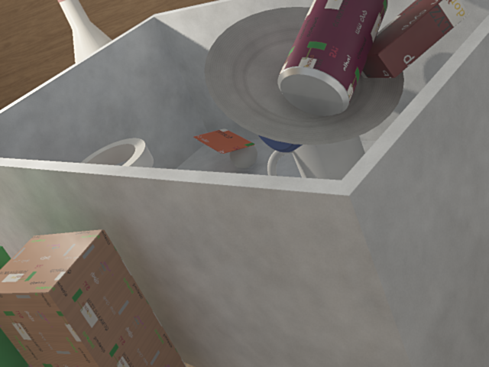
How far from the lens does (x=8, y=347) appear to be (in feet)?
1.622

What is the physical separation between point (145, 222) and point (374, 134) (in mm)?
427

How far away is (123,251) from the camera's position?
1.717 ft

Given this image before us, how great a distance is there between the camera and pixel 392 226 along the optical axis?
0.338 m

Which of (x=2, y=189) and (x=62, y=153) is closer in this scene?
(x=2, y=189)

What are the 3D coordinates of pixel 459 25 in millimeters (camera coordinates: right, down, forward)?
(223, -163, 644)

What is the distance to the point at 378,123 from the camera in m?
0.552

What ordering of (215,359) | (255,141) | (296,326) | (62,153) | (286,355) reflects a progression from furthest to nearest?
(255,141) > (62,153) > (215,359) > (286,355) > (296,326)

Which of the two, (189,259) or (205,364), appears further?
(205,364)

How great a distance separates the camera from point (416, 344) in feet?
1.197

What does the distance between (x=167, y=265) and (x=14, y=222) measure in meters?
0.253

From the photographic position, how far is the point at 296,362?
0.448 m

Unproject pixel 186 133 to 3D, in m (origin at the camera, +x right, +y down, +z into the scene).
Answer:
(-0.092, -0.080, 0.994)

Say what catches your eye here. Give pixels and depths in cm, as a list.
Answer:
- ball (244, 157): 86.3 cm
- box (411, 36): 53.1 cm

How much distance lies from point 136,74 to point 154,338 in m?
0.518

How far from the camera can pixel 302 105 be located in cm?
56.1

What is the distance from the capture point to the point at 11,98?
4228 millimetres

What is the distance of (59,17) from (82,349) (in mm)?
3753
